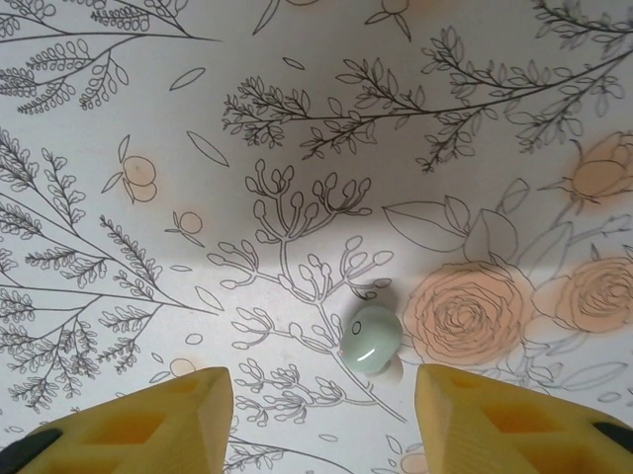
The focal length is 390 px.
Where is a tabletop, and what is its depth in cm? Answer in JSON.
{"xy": [148, 99], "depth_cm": 10.3}
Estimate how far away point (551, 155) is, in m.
0.102
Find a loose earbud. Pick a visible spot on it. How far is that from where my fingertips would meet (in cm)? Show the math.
Where the fingertips would meet: at (324, 383), depth ~ 9.3 cm
Loose earbud: at (372, 339), depth ~ 11.1 cm
Ahead = object depth - fingertip depth = 11.1 - 9.3 = 1.8 cm
Right of the fingertips ~ 1.4 cm
Down from the fingertips ~ -0.6 cm
Total distance = sqrt(ahead**2 + right**2 + down**2) = sqrt(1.8**2 + 1.4**2 + (-0.6)**2) = 2.4 cm
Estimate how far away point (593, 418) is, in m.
0.065
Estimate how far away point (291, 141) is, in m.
0.105
